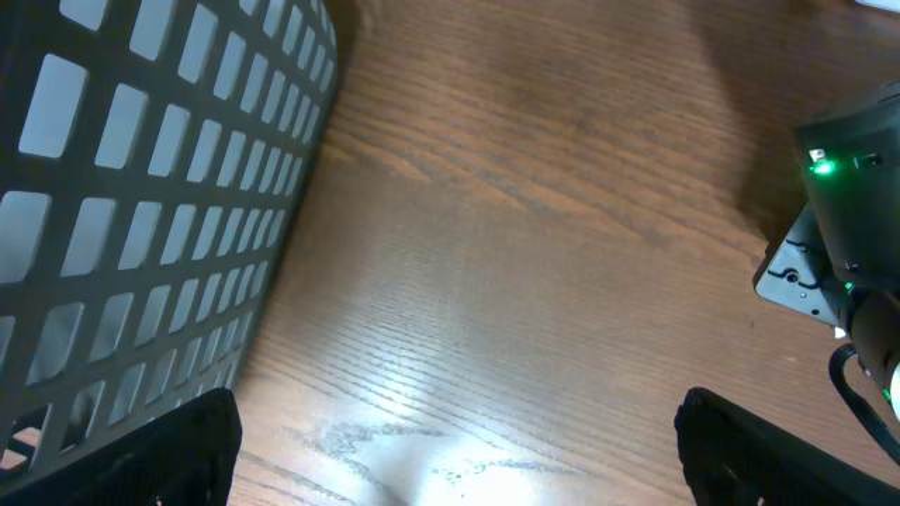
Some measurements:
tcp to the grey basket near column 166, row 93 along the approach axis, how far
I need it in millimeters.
97
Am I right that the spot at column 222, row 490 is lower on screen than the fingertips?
yes
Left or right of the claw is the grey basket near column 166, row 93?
left
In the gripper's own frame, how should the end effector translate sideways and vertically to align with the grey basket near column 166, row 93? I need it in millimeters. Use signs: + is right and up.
-101, 53
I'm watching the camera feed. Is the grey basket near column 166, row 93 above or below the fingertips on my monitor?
above
